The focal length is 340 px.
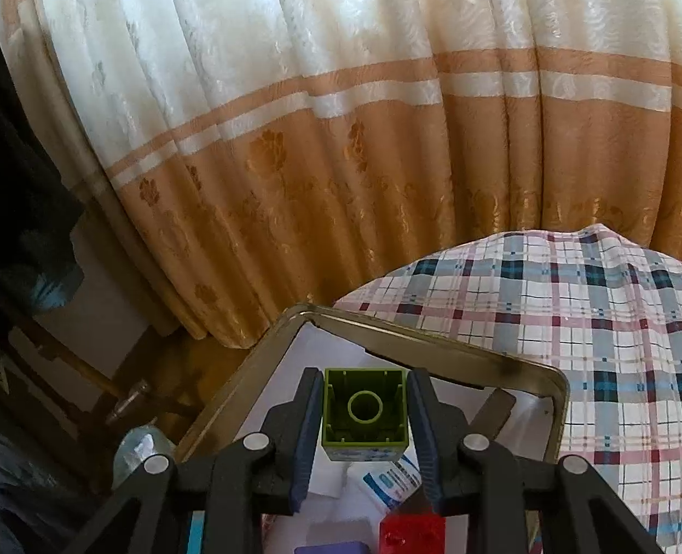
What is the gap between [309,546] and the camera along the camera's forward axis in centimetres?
13.7

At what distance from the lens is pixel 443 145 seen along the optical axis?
42.7 centimetres

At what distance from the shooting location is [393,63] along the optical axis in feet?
1.29

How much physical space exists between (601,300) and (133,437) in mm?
984

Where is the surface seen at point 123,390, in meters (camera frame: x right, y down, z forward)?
(-0.623, 0.310, 0.770)

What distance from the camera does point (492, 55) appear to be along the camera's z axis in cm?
31.8

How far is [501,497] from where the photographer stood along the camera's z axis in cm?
5.3

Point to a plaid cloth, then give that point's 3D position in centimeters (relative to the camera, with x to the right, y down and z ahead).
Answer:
[633, 352], at (21.8, 5.5, 17.7)

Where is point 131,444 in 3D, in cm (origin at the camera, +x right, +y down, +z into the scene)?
(-55.9, 42.8, 67.5)

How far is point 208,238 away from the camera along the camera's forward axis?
83.4 cm

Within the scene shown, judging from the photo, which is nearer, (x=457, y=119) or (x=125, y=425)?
(x=457, y=119)

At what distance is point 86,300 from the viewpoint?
1.01 metres

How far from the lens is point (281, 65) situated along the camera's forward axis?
0.49 metres

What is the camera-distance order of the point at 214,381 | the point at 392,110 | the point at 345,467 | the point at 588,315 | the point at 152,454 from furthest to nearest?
the point at 214,381 → the point at 152,454 → the point at 392,110 → the point at 588,315 → the point at 345,467

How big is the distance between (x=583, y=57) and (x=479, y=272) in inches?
12.09

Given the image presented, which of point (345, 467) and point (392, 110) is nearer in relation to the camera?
point (345, 467)

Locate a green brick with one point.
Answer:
[365,415]

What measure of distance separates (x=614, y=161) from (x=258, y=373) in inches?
18.99

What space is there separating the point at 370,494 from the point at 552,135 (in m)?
0.43
